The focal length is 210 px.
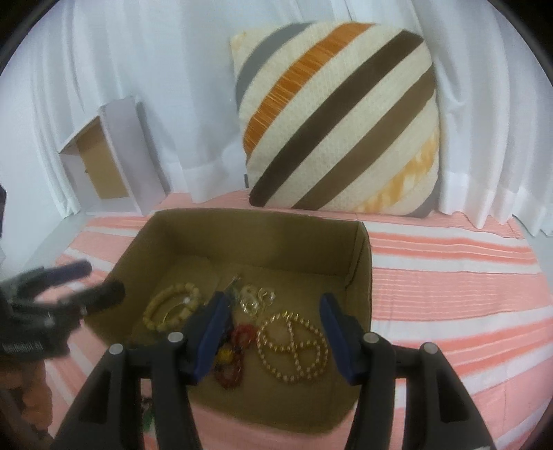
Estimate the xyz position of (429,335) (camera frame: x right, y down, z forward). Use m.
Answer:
(0.190, 0.116, 0.185)

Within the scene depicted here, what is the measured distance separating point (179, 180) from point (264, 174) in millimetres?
288

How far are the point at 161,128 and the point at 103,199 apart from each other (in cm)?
50.7

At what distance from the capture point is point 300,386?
6.87 inches

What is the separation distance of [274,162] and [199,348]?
0.337 m

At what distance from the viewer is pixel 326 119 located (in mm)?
288

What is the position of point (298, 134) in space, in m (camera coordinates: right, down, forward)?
(0.042, -0.169, 0.313)

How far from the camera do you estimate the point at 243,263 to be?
31.0cm

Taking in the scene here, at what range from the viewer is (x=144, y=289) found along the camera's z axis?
26.9 cm

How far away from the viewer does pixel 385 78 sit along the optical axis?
0.232 m

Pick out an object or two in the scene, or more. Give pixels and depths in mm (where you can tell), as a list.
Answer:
- gold bead necklace [294,343]
- white curtain [156,87]: 348 mm
- red-and-yellow bead bracelet [235,353]
- striped cushion [339,121]: 283 mm
- box [359,277]

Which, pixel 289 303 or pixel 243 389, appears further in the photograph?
pixel 289 303

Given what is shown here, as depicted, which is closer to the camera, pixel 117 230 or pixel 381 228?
pixel 381 228

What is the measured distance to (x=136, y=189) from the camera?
44.9 cm

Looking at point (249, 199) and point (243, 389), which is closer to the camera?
point (243, 389)

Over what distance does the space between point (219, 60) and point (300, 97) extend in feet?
0.676

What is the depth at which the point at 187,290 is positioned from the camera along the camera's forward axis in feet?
0.887

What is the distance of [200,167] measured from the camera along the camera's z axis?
17.04 inches
